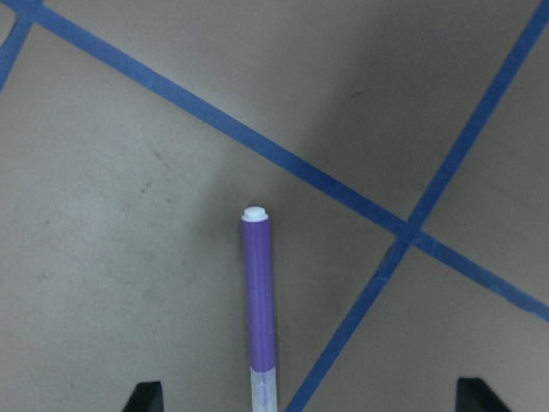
I'd like the distance from the camera to pixel (219, 45). No need to be exact. Answer in a sentence.
The camera sees pixel (219, 45) at a depth of 26 cm.
Depth to pixel (352, 116), please. No need to be exact. Answer in a sentence.
The range from the camera to pixel (352, 116) is 27 cm.
Camera-to-pixel (188, 329) range? No need to be exact. Answer in a sentence.
Pixel (188, 329) has a depth from the camera of 29 cm.
Depth of pixel (355, 44) from the viewer? No need to be exact. Answer in a sentence.
In this image, the depth of pixel (355, 44) is roughly 27 cm.
Report the depth value at pixel (135, 80). No need to be exact. Answer in a sentence.
Measured from the camera, pixel (135, 80) is 26 cm away.
Judge whether pixel (436, 377) lies more than 14 cm away from the camera. True or false?
True.
